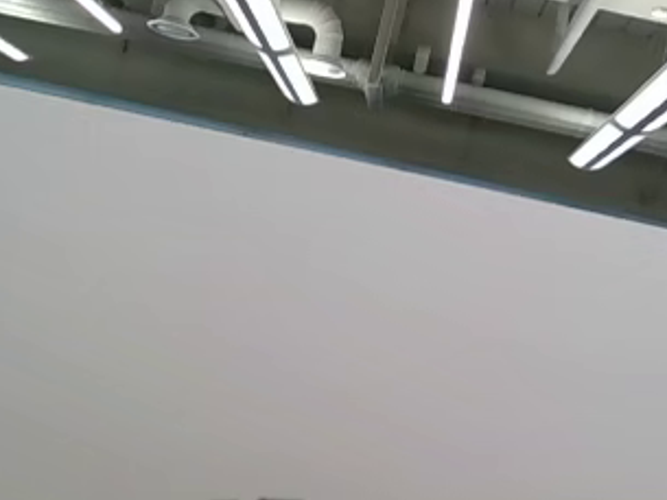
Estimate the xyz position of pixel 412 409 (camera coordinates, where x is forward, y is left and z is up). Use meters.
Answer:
(0.569, -0.054, -0.109)

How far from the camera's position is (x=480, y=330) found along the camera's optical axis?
56.9 cm

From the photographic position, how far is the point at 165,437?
0.582 metres

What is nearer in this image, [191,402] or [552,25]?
[191,402]

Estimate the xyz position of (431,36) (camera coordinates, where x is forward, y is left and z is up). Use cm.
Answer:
(470.2, -54.1, 116.4)

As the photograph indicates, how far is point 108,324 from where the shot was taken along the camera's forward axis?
589 millimetres

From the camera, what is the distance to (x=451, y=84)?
14.315 ft

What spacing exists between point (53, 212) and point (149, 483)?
0.657 ft

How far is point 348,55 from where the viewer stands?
465.6cm

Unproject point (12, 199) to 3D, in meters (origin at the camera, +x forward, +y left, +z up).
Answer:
(0.599, 0.224, 0.034)

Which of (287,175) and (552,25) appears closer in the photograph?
(287,175)

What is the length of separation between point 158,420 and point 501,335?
0.243m

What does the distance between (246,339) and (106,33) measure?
4.881 m

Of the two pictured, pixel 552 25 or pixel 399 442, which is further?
pixel 552 25

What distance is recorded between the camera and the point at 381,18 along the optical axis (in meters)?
4.636

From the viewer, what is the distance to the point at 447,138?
16.248ft

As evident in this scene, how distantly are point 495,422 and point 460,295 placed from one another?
0.089 m

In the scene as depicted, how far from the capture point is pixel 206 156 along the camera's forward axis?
587mm

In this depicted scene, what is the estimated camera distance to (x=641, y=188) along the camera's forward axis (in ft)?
15.971

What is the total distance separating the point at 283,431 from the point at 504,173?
14.759ft

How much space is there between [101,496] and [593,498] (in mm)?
339
